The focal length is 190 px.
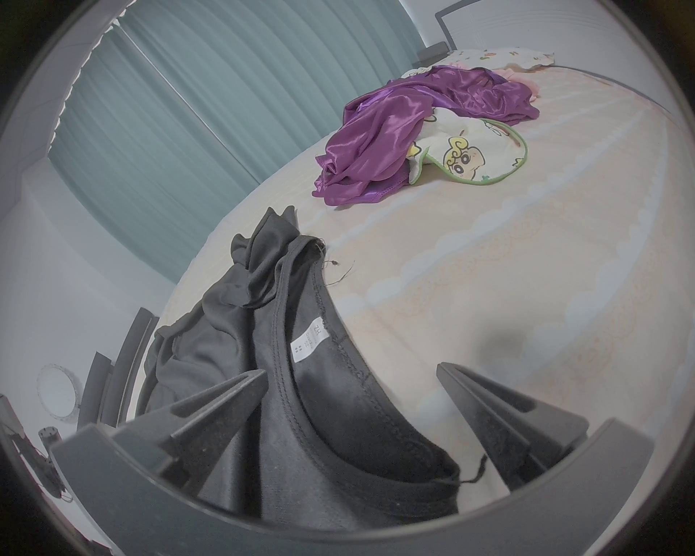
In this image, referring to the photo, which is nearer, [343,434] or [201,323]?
[343,434]

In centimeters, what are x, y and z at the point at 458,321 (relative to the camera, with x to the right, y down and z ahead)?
(5.4, 2.1, 8.1)

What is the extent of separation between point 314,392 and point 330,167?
197mm

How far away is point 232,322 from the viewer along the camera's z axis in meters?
0.158

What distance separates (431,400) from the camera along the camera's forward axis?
0.217 ft

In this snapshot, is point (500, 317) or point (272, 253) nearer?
point (500, 317)

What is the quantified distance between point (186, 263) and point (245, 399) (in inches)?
92.22

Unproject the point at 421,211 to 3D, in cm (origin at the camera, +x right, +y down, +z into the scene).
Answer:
(6.0, -5.4, 14.1)

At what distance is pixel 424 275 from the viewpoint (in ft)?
0.349

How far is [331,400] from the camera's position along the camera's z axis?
84 millimetres

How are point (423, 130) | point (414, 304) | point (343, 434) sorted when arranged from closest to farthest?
point (343, 434) → point (414, 304) → point (423, 130)

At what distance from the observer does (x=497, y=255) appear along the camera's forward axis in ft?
0.288

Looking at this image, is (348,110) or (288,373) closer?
(288,373)

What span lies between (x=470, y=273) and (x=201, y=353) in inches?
10.57

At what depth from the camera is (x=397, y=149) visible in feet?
0.446

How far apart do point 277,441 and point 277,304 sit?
0.310 feet

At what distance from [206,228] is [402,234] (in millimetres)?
1951

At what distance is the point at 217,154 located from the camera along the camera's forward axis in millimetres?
1078

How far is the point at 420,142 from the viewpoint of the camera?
0.432 ft

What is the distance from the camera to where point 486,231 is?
0.099 metres

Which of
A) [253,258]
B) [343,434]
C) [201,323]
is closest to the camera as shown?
[343,434]

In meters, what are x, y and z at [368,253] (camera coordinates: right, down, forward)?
(0.017, -0.019, 0.143)

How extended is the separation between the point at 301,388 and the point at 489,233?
14.6 cm
